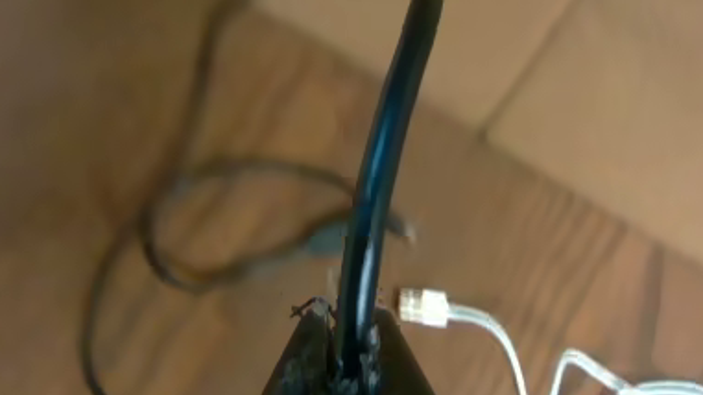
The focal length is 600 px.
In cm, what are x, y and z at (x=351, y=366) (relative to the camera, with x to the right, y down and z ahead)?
(0.0, 2.2, 7.9)

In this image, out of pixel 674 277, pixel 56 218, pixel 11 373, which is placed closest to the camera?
pixel 11 373

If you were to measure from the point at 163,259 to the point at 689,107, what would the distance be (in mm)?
268

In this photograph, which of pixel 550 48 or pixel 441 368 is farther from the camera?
pixel 441 368

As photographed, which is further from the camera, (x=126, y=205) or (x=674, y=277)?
(x=674, y=277)

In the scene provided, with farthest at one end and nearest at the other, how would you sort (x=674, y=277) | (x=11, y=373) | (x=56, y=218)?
(x=674, y=277) → (x=56, y=218) → (x=11, y=373)

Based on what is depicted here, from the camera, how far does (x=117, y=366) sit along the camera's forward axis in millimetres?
296

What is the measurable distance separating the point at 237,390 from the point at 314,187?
0.381ft

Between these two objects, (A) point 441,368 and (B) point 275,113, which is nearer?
(A) point 441,368

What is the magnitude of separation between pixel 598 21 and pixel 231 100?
209 millimetres

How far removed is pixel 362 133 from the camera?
365mm

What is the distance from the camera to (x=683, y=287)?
0.35 metres

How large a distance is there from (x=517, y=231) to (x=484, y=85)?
8.7 centimetres

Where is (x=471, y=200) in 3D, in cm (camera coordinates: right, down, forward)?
(7.1, 0.1, 35.7)

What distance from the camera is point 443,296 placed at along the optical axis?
33.0 cm

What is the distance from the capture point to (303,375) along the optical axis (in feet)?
0.25

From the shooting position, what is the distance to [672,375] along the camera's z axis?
1.092 ft

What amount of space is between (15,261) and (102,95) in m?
0.11

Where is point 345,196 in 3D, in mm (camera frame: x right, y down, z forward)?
(-3, -1, 347)

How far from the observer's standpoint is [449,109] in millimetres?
371

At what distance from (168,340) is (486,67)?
8.60 inches

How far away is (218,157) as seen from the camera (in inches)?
13.58

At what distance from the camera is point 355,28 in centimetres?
35.7
